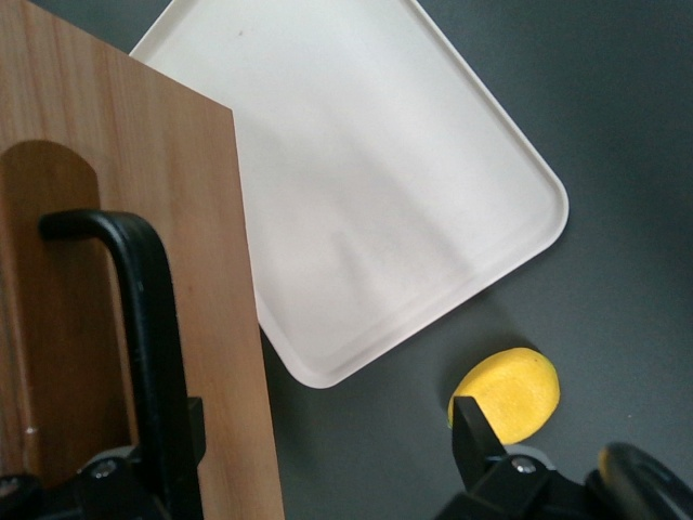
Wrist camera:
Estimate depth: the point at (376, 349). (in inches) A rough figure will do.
Approx. 14 inches.
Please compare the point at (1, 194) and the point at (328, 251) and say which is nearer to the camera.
The point at (1, 194).
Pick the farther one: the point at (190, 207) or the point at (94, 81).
The point at (190, 207).
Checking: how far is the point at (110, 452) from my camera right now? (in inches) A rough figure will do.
Approx. 4 inches.
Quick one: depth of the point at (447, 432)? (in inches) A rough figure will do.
Approx. 13 inches.
